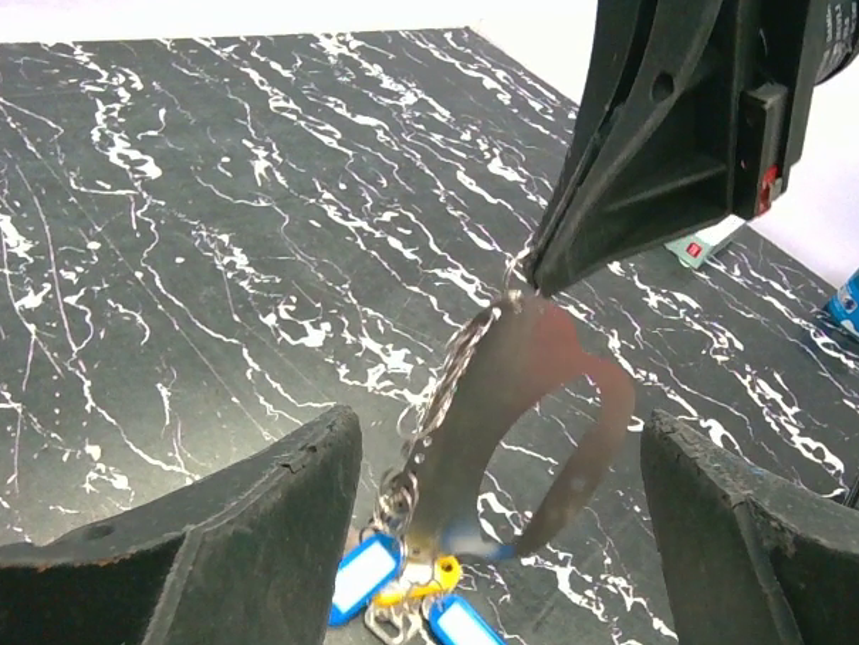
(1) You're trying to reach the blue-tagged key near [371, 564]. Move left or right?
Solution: Left
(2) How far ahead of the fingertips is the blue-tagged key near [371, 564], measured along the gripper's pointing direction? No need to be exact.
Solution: 2cm
